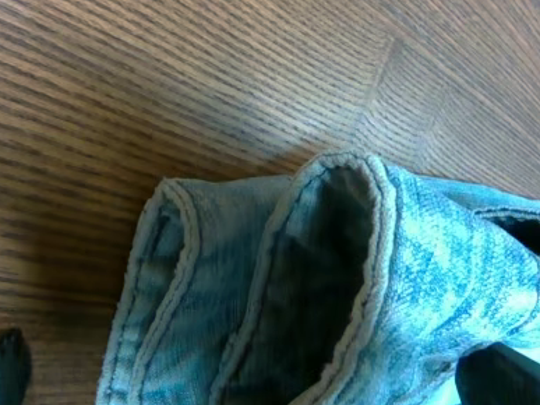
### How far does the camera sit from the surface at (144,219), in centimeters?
10.3 centimeters

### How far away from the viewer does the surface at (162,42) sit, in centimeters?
9.9 centimeters

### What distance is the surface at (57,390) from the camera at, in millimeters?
105 millimeters

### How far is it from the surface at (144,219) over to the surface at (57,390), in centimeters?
4.6 centimeters

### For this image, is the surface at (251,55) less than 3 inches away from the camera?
no

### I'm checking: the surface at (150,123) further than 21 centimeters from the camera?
no

